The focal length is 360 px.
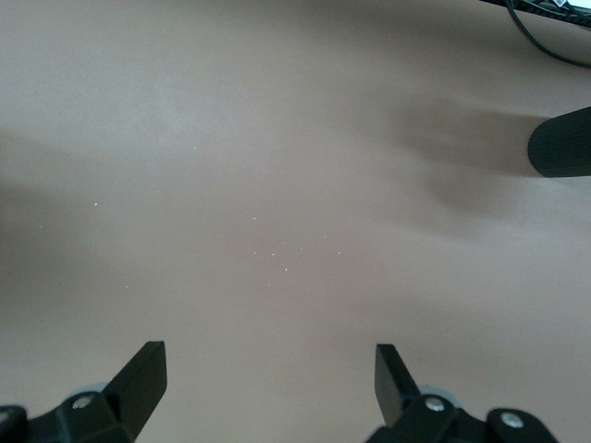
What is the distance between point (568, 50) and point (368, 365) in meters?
0.60

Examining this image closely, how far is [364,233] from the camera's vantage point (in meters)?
0.59

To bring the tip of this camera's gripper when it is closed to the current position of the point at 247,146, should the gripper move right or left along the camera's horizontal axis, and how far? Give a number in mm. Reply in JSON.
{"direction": "left", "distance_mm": 71}

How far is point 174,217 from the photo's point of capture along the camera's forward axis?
58.9 centimetres

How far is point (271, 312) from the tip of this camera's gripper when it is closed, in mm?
449

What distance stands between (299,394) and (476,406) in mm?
308

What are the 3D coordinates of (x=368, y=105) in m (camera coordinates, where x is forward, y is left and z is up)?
(0.566, -0.113, 0.186)

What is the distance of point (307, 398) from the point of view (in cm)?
61.6

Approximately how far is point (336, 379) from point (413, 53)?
550 mm

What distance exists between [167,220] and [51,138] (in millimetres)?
231

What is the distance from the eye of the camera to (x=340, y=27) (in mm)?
555

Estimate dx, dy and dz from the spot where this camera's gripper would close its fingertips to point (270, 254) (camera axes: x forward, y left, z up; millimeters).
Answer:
(428, 35, 8)

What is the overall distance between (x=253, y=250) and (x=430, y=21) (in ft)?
1.50

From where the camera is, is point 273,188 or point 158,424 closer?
point 273,188

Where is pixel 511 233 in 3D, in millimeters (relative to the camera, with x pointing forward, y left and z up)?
(583, -350, -17)

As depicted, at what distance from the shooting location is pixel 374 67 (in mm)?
560

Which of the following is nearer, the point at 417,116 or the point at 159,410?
the point at 417,116

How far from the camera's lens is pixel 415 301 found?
0.60m

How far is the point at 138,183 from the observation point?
1.916ft

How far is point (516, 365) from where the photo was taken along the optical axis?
605mm

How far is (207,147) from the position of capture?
57.6cm

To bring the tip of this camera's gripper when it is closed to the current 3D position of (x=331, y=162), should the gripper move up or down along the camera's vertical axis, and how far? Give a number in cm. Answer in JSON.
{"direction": "up", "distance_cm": 15.6}

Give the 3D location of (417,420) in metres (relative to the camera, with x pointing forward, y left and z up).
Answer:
(0.098, -0.033, -0.055)

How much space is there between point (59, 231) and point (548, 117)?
2.691 feet

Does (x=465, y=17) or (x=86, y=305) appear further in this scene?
(x=86, y=305)
